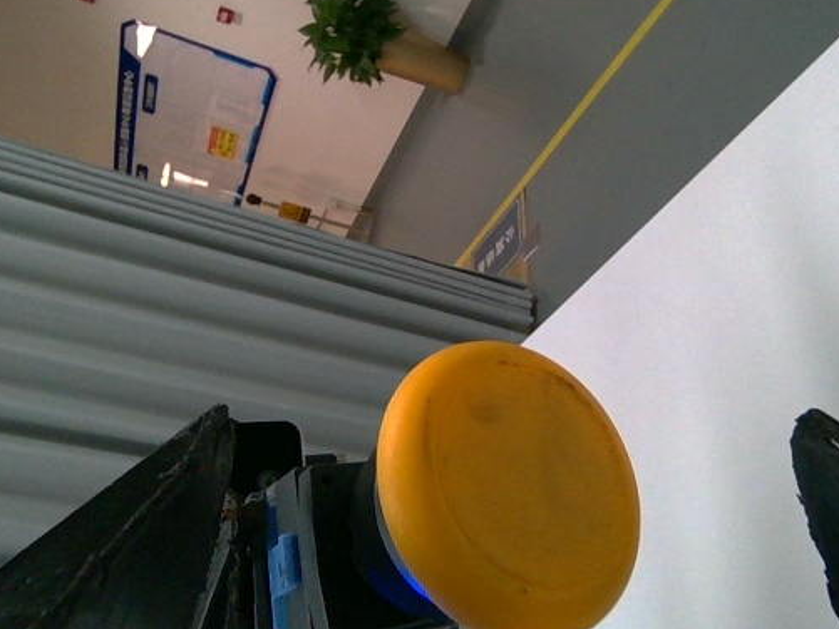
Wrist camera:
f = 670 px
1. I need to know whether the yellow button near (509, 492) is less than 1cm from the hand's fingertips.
no
